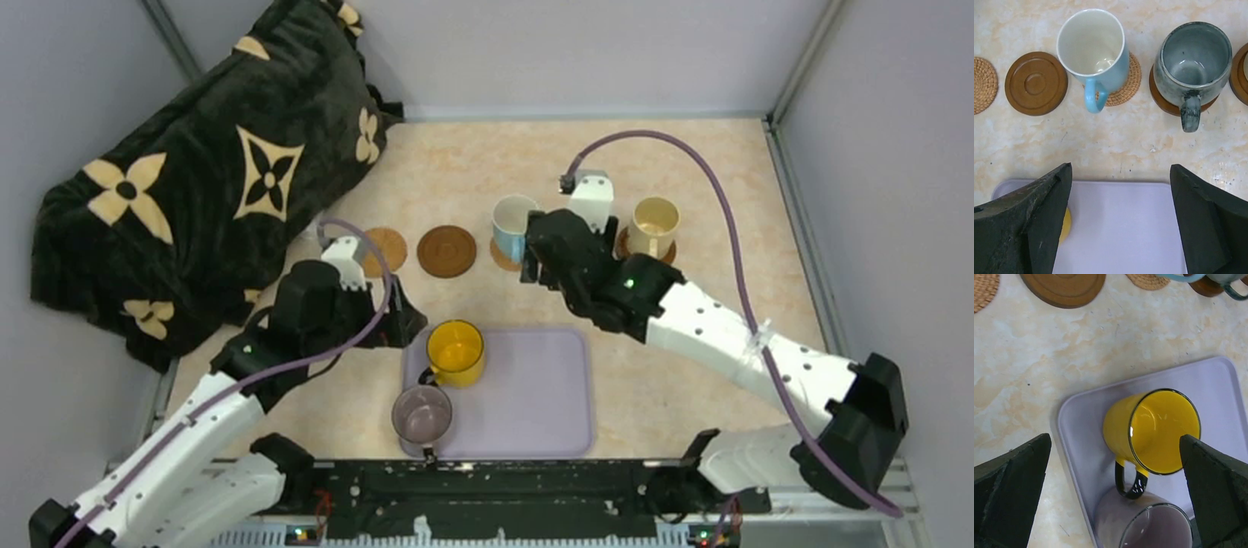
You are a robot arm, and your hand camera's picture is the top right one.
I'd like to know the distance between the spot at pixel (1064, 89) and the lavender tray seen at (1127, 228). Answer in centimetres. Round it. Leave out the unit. 24
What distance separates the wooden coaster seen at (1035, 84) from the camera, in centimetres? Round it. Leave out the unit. 39
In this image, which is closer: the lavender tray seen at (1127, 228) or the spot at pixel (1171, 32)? spot at pixel (1171, 32)
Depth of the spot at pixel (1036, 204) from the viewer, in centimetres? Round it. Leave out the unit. 9
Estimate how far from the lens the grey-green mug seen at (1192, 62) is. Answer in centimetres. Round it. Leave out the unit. 32
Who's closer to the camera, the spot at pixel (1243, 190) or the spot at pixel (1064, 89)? spot at pixel (1243, 190)
